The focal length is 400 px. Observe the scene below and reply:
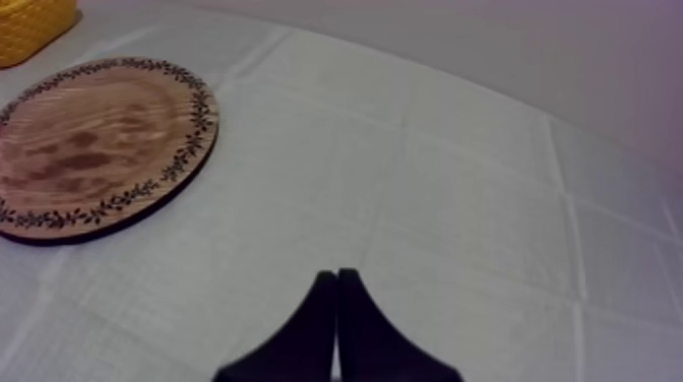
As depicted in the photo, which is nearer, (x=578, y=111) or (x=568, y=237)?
(x=568, y=237)

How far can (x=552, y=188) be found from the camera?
1.488 feet

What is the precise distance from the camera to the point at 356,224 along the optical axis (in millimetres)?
350

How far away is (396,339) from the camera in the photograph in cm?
7.5

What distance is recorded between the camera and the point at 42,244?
9.80 inches

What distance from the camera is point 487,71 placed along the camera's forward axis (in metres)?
0.592

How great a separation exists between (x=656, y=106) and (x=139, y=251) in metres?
0.786

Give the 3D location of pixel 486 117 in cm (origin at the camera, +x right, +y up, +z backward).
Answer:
(19.1, 10.8, -53.8)

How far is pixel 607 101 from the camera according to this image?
0.565 m

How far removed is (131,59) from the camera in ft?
1.454

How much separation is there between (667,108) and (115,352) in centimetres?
84.5

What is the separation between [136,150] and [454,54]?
0.480 m

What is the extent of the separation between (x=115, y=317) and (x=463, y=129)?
0.445 metres

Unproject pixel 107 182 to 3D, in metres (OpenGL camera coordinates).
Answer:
(-0.222, 0.009, -0.307)

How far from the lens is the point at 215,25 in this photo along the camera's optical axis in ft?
1.821

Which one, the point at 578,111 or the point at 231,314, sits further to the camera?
the point at 578,111

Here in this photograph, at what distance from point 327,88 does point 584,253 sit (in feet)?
1.219

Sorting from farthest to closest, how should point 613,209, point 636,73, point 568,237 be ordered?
point 636,73 > point 613,209 > point 568,237

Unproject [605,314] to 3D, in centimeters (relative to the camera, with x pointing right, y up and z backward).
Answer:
(25.7, -12.4, -33.0)

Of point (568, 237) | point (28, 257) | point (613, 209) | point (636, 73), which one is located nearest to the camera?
point (28, 257)

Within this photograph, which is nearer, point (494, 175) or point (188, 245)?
point (188, 245)

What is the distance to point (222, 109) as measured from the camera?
41.8 cm

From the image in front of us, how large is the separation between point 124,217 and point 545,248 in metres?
0.401
